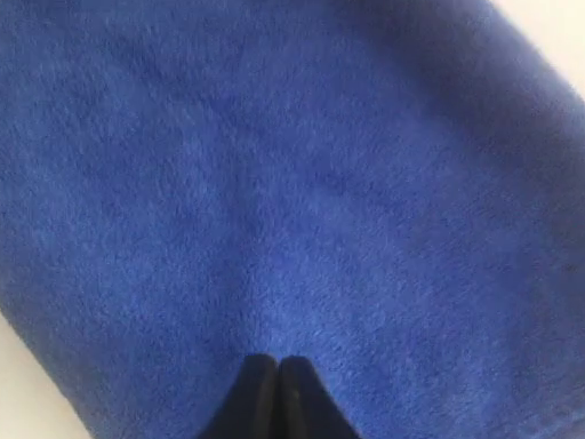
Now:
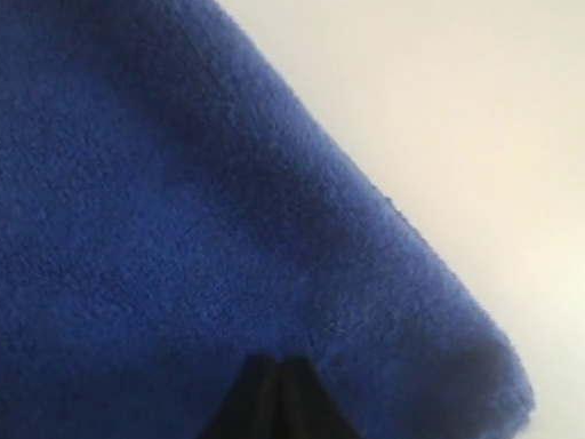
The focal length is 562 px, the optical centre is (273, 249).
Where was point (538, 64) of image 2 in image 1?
out of view
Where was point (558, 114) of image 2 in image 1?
out of view
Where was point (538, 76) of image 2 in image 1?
out of view
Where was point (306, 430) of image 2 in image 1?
on the gripper
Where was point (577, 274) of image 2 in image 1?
out of view
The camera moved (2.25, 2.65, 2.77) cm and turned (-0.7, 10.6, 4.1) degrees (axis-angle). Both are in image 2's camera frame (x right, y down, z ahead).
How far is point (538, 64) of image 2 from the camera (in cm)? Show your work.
Same point in image 1: out of view, so can't triangulate
Depth by eye ≈ 15.0 cm
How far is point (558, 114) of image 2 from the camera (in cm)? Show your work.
Same point in image 1: out of view, so can't triangulate
Depth by eye ≈ 15.0 cm
